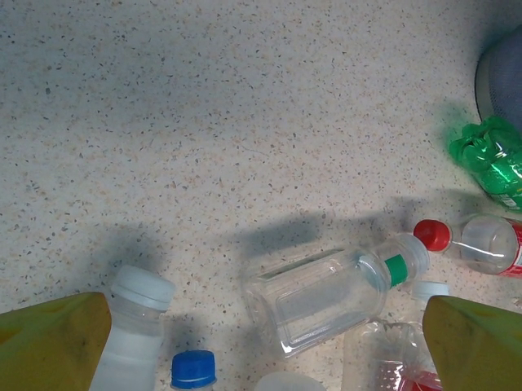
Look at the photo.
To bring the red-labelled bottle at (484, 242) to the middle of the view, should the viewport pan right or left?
right
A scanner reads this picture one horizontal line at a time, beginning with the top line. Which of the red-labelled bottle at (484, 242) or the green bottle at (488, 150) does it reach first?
the green bottle
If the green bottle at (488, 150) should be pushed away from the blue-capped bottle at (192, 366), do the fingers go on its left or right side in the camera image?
left
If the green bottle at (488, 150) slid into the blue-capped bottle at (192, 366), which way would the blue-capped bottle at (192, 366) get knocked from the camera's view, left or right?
left
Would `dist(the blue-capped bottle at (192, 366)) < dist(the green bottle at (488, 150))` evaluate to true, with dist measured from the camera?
yes
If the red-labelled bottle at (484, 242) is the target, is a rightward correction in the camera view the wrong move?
no
